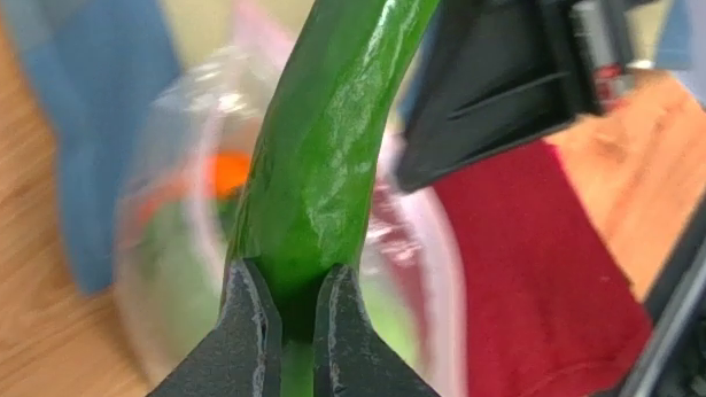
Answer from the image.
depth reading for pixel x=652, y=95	84.4cm.
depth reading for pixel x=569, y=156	75.5cm.
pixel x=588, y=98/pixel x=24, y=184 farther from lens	Pixel x=24, y=184.
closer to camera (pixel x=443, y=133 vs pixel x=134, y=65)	Pixel x=443, y=133.
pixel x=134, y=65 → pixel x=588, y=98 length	26.9cm.
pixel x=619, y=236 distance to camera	75.0cm.
